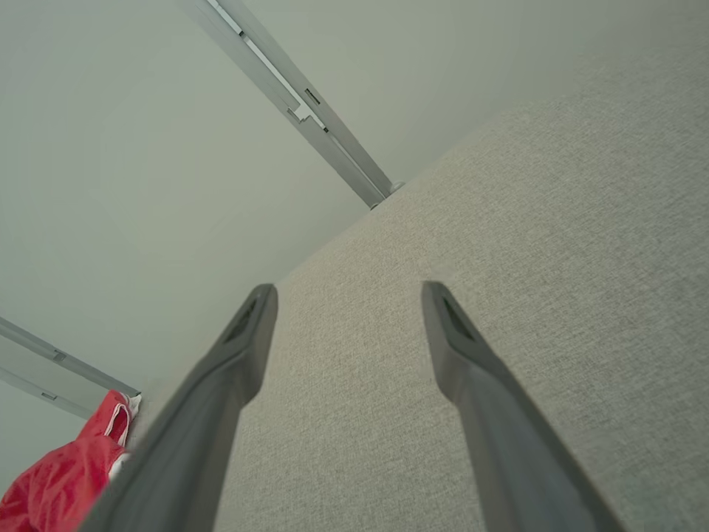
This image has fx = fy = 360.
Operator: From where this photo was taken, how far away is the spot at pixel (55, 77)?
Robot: Its depth is about 0.629 m.
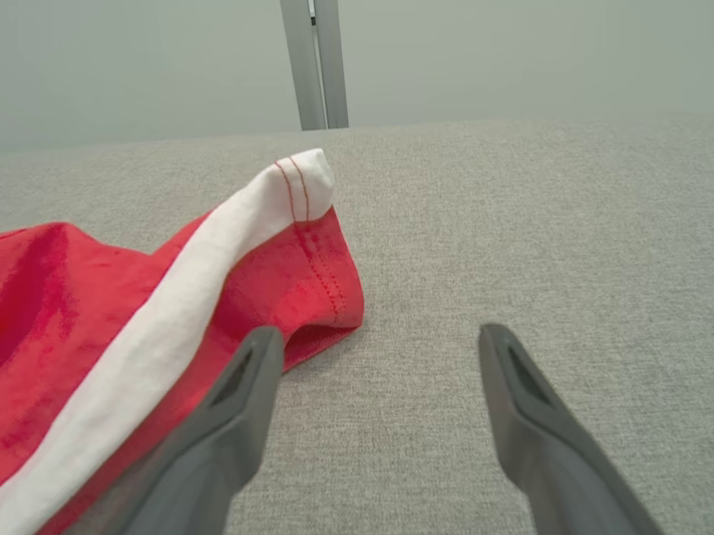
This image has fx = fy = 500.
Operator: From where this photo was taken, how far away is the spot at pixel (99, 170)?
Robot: Its depth is about 0.396 m.
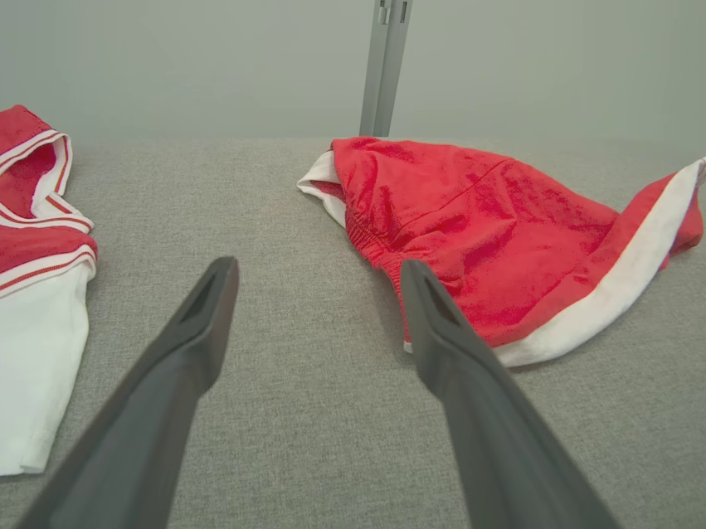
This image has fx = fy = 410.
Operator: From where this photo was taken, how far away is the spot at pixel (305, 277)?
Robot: Its depth is about 0.276 m.
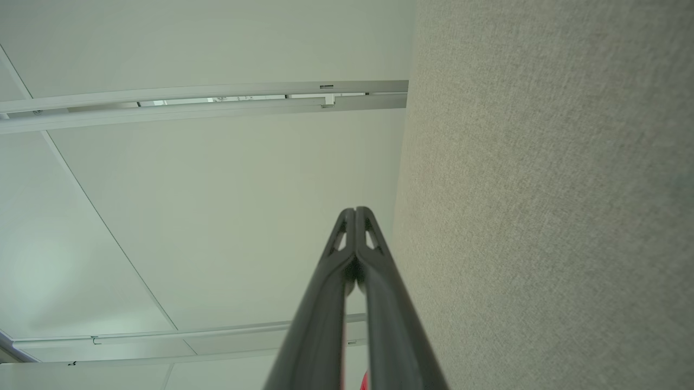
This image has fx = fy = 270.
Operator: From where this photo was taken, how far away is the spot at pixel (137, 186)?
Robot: Its depth is about 0.798 m.
